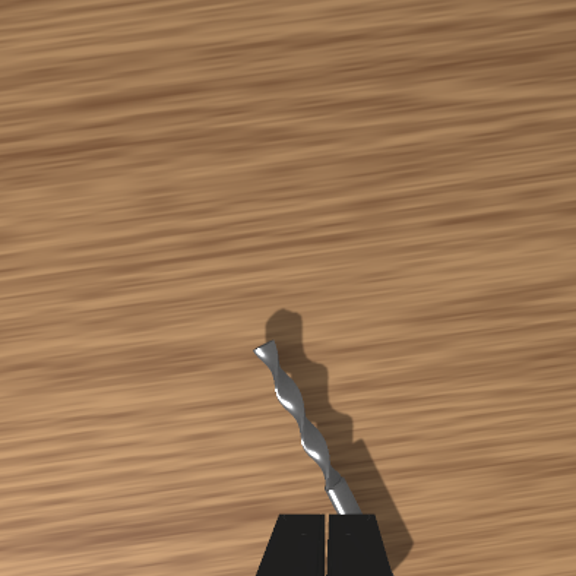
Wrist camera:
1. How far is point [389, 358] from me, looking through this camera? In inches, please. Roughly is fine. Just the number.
7
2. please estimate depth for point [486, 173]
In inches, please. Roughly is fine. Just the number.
7
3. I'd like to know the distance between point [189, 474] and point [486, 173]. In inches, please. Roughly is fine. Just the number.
5
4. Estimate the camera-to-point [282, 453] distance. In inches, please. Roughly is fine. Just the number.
7
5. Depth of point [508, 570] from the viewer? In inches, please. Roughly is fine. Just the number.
7
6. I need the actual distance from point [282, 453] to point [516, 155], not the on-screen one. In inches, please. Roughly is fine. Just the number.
4
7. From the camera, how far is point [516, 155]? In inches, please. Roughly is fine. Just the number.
7
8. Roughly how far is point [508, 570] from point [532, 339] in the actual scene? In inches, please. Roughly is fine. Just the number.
3
